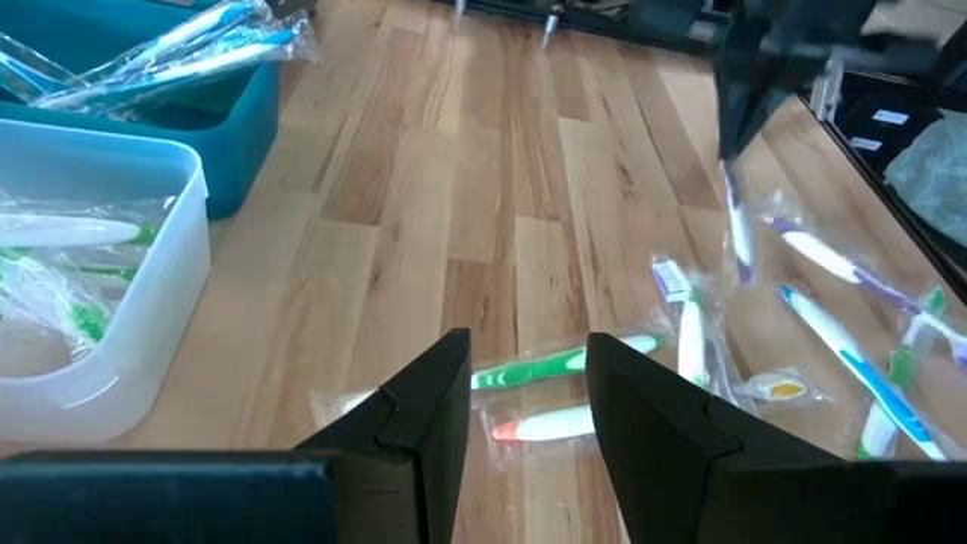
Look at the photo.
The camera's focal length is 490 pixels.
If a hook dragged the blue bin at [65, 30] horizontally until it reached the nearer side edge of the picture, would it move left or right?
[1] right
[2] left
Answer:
[2]
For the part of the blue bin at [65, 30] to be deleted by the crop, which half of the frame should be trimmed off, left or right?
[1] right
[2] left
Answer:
[2]
